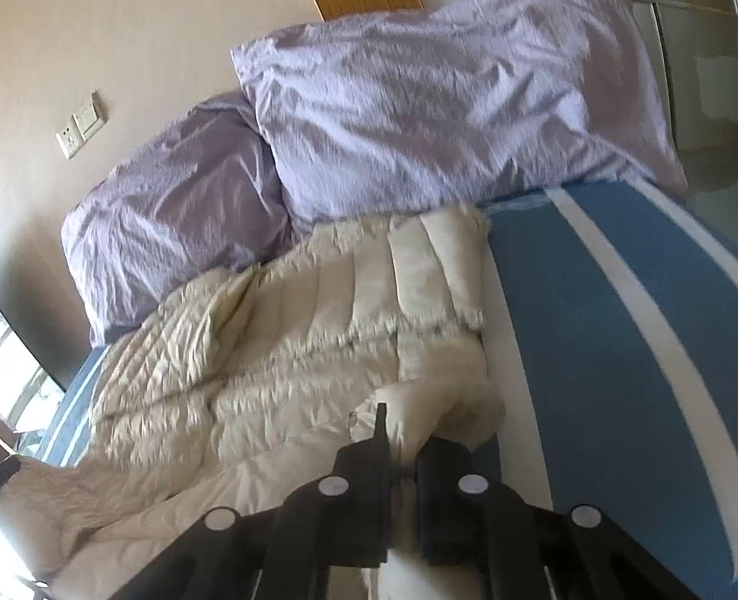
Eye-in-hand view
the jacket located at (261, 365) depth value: 33.9 cm
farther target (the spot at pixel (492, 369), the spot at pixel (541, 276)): the spot at pixel (541, 276)
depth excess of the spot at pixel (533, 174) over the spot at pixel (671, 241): 15.2 cm
